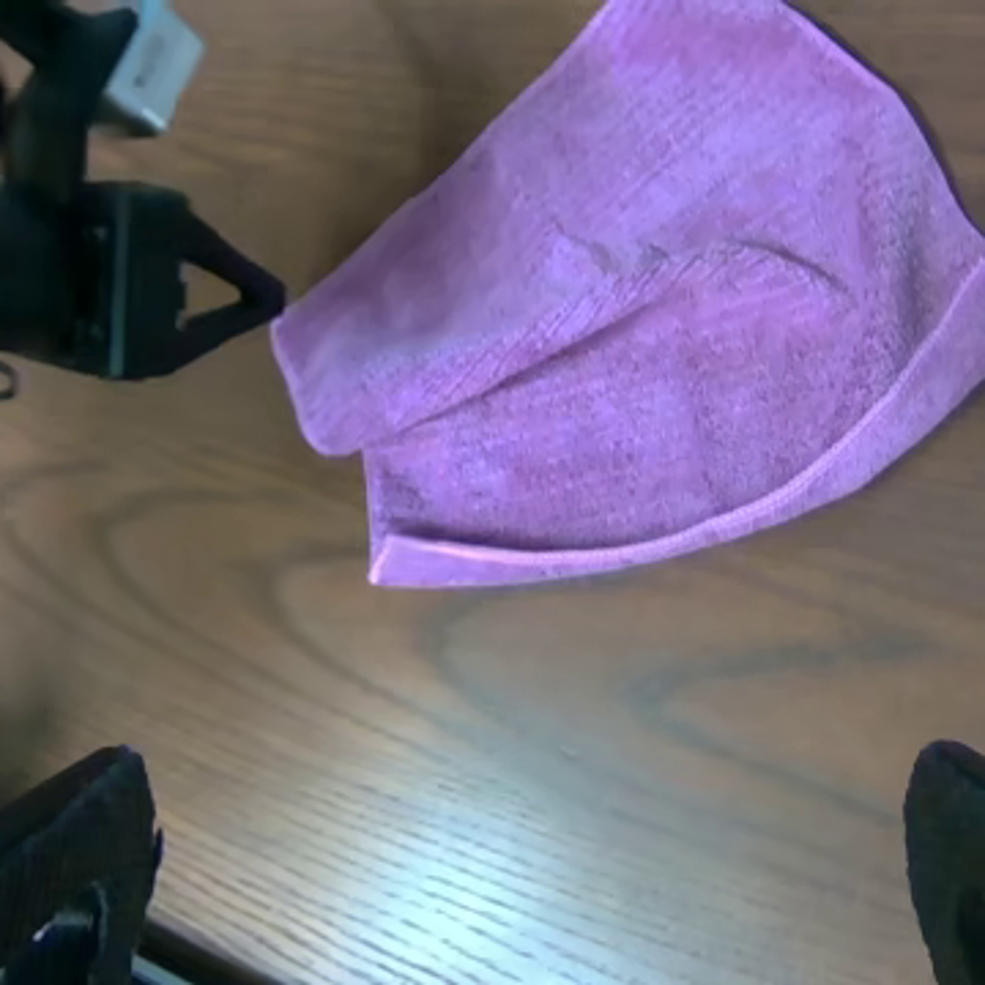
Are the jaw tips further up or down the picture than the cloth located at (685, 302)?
down

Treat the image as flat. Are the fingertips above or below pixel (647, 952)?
above

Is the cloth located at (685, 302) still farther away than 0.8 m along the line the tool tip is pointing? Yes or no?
no

